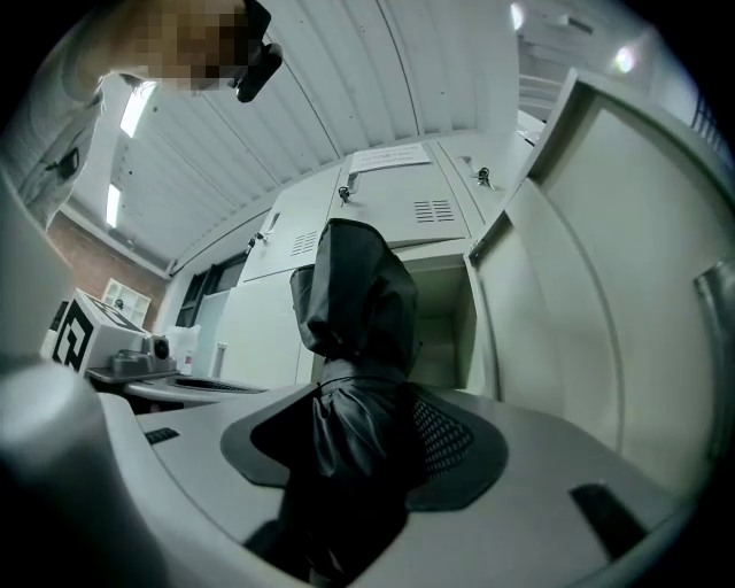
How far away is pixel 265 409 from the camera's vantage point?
0.062 metres

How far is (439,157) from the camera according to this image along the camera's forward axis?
0.342 metres

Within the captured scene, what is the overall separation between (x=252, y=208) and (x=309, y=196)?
76.53 inches

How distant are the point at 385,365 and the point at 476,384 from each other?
28.9cm

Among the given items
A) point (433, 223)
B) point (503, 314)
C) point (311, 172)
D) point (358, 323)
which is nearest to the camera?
point (358, 323)

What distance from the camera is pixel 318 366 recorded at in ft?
0.859

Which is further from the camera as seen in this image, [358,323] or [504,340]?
[504,340]

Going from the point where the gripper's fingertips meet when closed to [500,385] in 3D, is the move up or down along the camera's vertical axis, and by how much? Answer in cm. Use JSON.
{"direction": "down", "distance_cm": 4.4}

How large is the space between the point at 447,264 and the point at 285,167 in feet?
5.988

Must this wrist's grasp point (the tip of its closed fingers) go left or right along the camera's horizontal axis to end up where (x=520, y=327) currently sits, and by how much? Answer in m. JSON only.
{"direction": "right", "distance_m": 0.158}

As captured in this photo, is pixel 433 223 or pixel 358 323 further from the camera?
pixel 433 223

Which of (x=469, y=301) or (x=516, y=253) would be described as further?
(x=469, y=301)

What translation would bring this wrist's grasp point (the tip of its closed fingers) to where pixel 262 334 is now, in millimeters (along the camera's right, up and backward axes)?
(-199, -21, -206)

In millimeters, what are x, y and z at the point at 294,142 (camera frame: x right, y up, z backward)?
(-599, 1298, -1112)

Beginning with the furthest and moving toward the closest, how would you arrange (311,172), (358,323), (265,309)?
(311,172), (265,309), (358,323)

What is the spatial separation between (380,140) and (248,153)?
1198 mm

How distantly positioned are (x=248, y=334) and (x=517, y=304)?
44.6cm

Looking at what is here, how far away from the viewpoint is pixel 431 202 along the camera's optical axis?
286 millimetres

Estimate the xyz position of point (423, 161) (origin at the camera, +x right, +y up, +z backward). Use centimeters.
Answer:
(13.8, 33.0, -34.6)

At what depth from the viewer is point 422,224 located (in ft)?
0.891

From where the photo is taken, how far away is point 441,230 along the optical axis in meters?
0.258

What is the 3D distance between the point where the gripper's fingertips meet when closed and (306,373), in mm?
185

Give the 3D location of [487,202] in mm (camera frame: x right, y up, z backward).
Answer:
(215, 168, -249)

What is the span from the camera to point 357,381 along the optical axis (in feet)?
0.297

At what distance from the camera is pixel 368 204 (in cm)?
32.1

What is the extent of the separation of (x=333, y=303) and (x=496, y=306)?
0.193m

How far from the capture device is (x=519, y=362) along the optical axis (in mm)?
132
